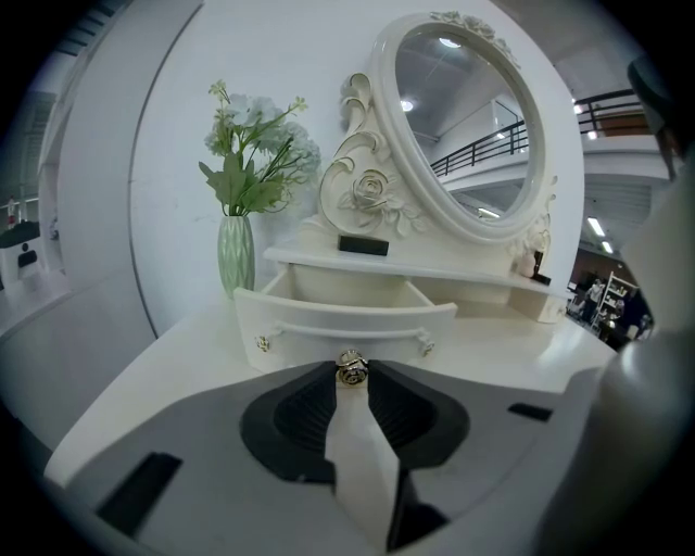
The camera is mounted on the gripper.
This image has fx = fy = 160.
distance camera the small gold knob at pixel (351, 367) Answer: 10.2 cm.
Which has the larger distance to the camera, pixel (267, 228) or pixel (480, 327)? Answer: Pixel (267, 228).
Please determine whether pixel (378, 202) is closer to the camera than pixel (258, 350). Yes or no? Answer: No.
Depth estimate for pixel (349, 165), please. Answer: 24.9 cm.
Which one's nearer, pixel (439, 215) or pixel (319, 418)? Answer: Pixel (319, 418).
